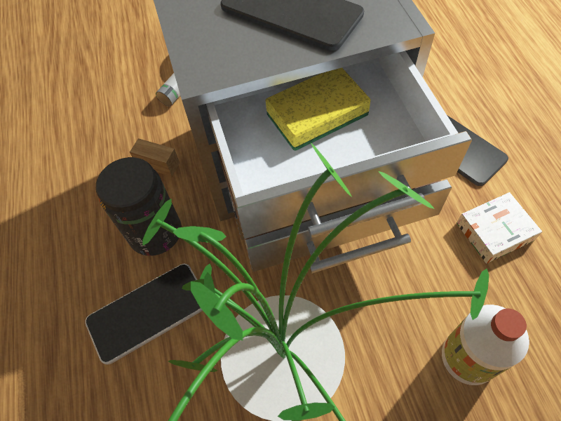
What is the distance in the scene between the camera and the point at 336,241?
0.573 m

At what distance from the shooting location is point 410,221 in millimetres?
590

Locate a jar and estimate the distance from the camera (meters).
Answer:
[136, 203], 0.582 meters

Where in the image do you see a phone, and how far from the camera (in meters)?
[142, 314], 0.646 meters

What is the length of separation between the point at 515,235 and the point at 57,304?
0.629m

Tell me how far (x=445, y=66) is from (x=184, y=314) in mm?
608

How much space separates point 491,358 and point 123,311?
1.484 ft

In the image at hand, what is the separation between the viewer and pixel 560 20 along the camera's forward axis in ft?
2.950

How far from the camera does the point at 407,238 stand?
545mm

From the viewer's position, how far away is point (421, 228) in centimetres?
70.0

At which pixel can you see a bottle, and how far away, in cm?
[486, 345], 50.4 cm

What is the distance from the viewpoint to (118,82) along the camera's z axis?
0.872m

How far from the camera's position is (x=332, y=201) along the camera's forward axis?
0.494 m

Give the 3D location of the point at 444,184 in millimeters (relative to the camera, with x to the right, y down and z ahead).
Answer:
(184, -29, 548)

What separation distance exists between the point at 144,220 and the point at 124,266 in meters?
0.116

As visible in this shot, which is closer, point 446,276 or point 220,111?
point 220,111

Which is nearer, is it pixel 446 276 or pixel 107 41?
pixel 446 276

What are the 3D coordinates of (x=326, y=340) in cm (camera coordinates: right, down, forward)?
(4.8, 13.6, 51.1)

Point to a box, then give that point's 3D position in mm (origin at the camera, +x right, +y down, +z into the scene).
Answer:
(498, 227), at (296, 23, 664)

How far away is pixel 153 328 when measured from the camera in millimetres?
637

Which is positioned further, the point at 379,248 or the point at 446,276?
the point at 446,276
